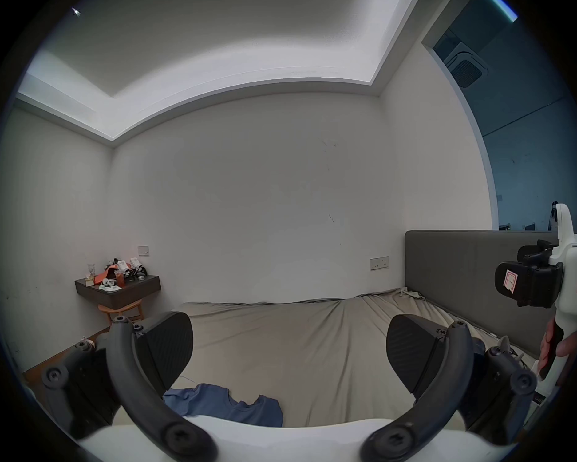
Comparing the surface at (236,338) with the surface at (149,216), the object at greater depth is the surface at (149,216).
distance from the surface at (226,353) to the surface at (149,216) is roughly 1.44 meters
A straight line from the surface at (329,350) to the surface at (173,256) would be 1.43 meters long.
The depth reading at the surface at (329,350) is 0.70 meters.
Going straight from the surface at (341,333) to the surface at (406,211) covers 1.14 meters.
